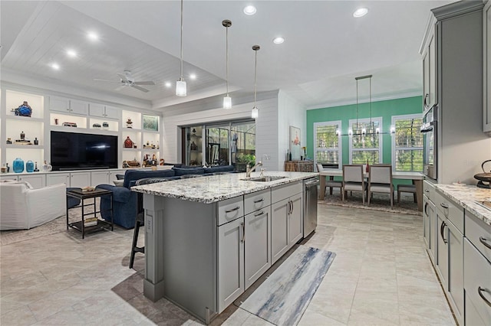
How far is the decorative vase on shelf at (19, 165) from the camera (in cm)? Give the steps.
Edges: (18, 157), (18, 173)
Physical span: about 36.2 cm
Span in the image = 173 - 157 = 16 px
Focal length: about 220 px
Distance = focal length * physical span / span in the image = 220 * 36.2 / 16 = 497.8 cm
